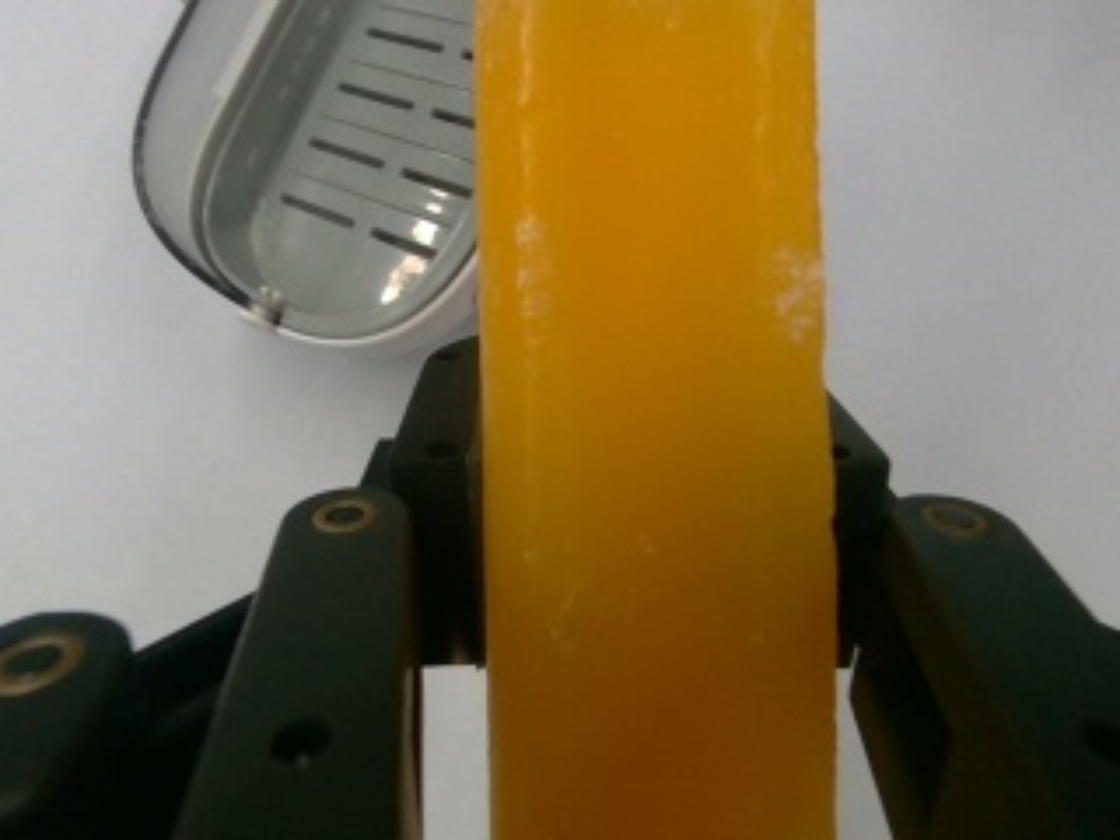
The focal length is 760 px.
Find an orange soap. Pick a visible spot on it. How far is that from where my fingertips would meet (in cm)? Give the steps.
Where the fingertips would meet: pixel (590, 387), depth ≈ 10.8 cm
Orange soap: pixel (656, 428), depth ≈ 7.2 cm
Ahead = object depth - fingertip depth = 7.2 - 10.8 = -3.6 cm
Right of the fingertips ≈ 0.5 cm
Down from the fingertips ≈ 0.5 cm
Total distance = sqrt(ahead^2 + right^2 + down^2) = sqrt((-3.6)^2 + 0.5^2 + 0.5^2) = 3.7 cm
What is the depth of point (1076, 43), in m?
0.206
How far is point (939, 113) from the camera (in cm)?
20.8
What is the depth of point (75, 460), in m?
0.223
